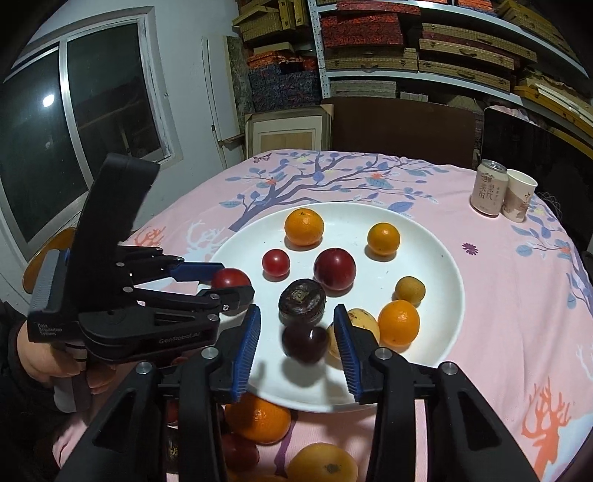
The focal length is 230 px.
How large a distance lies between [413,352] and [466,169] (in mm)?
546

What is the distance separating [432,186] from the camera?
38.6 cm

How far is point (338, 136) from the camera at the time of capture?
1.209m

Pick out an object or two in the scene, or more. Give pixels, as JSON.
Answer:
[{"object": "small dark purple fruit", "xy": [305, 342]}]

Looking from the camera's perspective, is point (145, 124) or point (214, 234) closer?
point (214, 234)

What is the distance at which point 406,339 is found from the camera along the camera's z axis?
0.147 meters

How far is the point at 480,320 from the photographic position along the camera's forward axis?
0.169 metres

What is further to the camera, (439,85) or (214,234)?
(439,85)

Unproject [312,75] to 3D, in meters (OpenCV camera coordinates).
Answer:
(0.090, -1.136, 1.134)

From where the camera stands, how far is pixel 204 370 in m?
0.066

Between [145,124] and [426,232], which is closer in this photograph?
[426,232]

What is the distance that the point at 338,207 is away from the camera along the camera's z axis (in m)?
0.301

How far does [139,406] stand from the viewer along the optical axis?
0.045 meters

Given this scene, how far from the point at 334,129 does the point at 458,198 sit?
1.057m

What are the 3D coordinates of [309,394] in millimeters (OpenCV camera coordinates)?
(8, 101, 141)

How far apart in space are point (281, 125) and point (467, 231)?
4.424 ft

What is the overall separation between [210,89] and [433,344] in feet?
5.509

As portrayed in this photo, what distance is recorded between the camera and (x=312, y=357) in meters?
0.141
